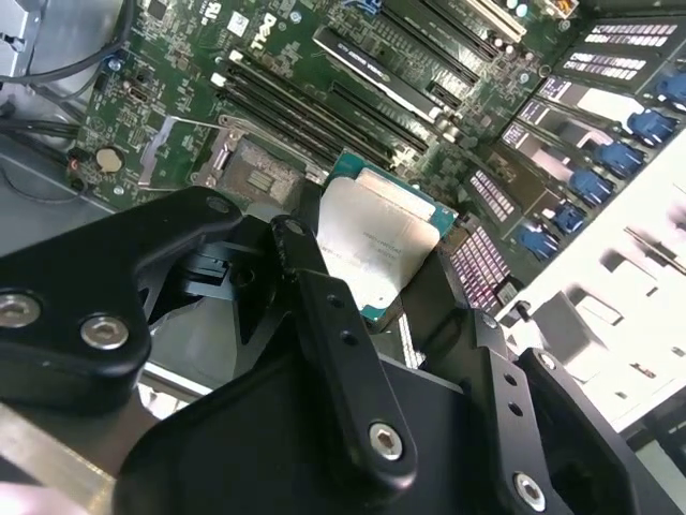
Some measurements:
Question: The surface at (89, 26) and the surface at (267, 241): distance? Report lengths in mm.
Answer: 319 millimeters

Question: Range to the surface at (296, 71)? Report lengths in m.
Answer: 0.321 meters

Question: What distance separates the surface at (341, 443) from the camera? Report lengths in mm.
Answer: 60 millimeters

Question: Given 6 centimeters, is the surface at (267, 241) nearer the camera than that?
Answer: No

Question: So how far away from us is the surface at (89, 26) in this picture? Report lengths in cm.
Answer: 31.8 centimeters

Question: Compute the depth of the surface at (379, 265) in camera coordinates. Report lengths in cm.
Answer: 14.9 centimeters

